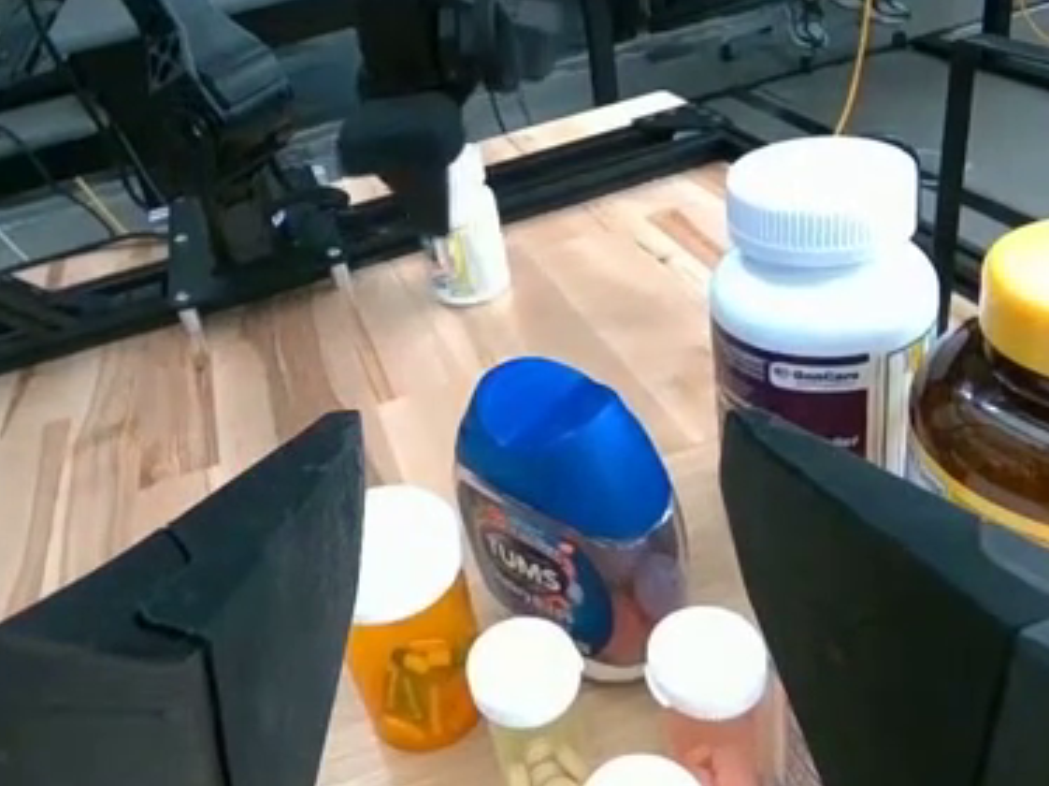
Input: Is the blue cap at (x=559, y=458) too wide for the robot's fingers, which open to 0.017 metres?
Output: yes
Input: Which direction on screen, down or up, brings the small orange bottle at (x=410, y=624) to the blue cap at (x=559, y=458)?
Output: up
